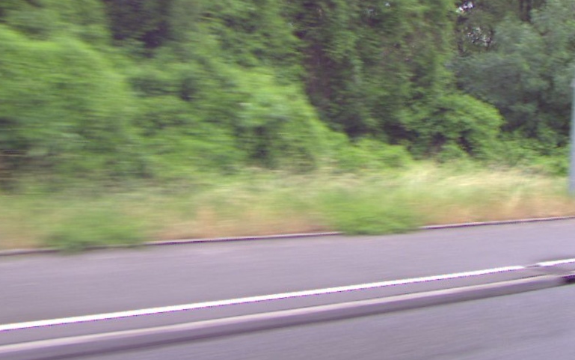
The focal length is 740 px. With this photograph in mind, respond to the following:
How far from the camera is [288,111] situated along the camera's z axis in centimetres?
1382

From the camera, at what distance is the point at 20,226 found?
808 centimetres

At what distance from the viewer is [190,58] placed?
13569 millimetres

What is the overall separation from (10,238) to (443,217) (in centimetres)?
730

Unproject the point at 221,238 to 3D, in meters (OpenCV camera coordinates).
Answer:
(-0.86, 0.71, 9.37)

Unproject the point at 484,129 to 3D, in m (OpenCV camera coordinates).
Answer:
(6.03, -1.52, 23.84)

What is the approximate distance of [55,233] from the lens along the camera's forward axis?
8074 mm

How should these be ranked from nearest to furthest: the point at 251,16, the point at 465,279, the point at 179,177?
the point at 465,279, the point at 179,177, the point at 251,16

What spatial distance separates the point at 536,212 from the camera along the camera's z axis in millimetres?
14371

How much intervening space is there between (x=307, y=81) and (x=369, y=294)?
1626 cm

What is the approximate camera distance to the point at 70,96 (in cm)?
1032

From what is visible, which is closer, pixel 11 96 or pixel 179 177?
pixel 11 96

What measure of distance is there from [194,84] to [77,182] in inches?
154

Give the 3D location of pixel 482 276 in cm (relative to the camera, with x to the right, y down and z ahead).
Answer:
(212, 102, 853)

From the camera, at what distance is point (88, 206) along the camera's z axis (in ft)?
28.9

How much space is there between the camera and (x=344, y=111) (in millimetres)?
22098

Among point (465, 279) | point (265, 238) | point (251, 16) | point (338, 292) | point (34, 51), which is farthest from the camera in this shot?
point (251, 16)

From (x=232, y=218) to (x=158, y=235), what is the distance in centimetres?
144

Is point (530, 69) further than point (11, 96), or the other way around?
point (530, 69)

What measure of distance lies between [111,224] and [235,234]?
1.71 m

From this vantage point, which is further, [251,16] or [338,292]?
[251,16]

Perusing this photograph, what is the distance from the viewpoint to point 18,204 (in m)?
8.32

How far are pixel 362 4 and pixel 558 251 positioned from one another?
13283 millimetres
